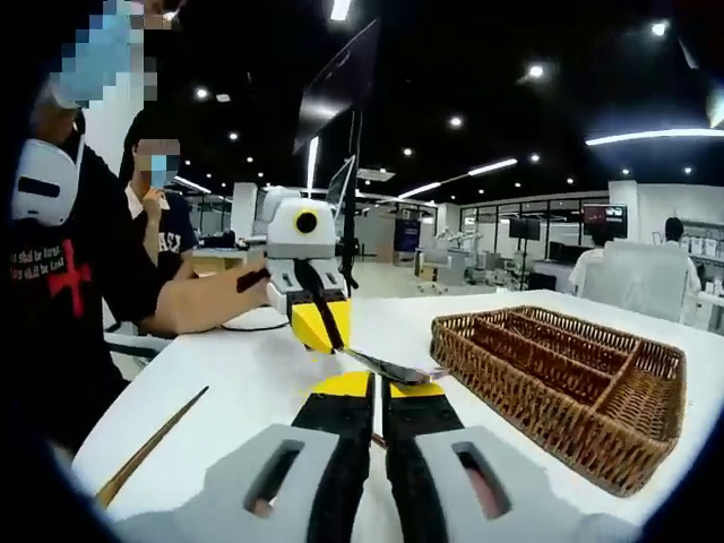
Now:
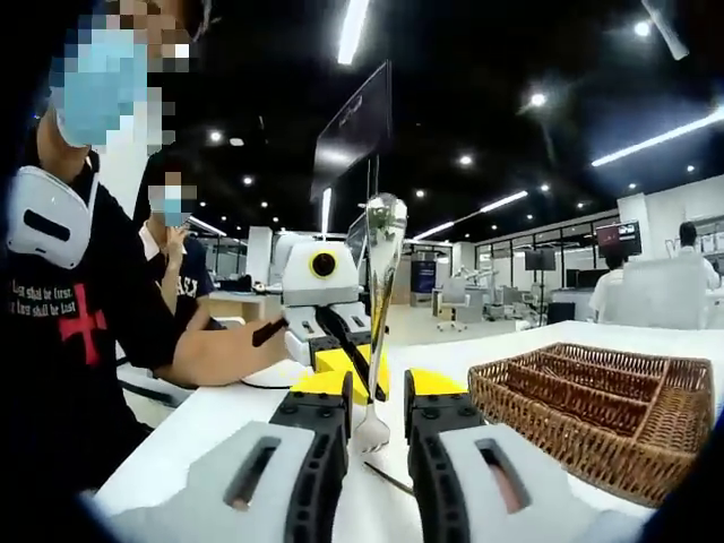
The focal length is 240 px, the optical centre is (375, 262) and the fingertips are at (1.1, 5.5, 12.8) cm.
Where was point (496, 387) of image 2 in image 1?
[457, 337]
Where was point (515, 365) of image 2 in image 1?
[481, 321]
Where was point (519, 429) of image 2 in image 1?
[478, 383]
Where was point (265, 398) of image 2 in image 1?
[244, 342]
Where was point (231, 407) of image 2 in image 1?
[210, 351]
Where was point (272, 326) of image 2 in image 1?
[254, 274]
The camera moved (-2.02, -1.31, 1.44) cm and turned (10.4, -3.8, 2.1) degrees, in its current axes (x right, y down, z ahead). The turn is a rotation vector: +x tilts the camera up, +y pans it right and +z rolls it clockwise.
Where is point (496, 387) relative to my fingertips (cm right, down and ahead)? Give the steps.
In image 1: (457, 337)
Lens distortion: too large to triangulate
Depth by eye ≈ 22.1 cm
Right of the camera ≈ 13.7 cm
Down from the camera ≈ 14.2 cm
From the fingertips = (right, down, depth) - fingertips = (13.7, 14.2, 22.1) - (1.1, 5.5, 12.8) = (12.6, 8.7, 9.3) cm
If I closed now, would that point be between the fingertips? no
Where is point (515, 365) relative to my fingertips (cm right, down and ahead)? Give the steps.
In image 1: (481, 321)
Lens distortion: too large to triangulate
Depth by eye ≈ 28.7 cm
Right of the camera ≈ 20.7 cm
Down from the camera ≈ 15.2 cm
From the fingertips = (right, down, depth) - fingertips = (20.7, 15.2, 28.7) - (1.1, 5.5, 12.8) = (19.6, 9.7, 15.9) cm
If I closed now, would that point be between the fingertips? no
